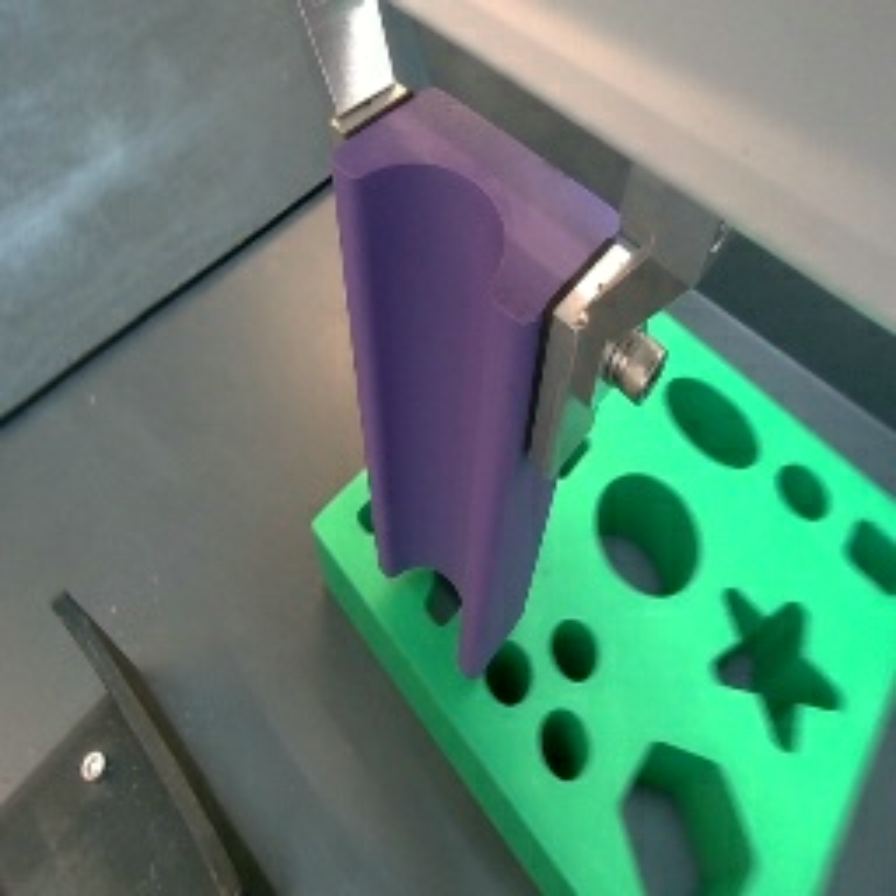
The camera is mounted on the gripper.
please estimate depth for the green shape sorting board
about 25.2 cm

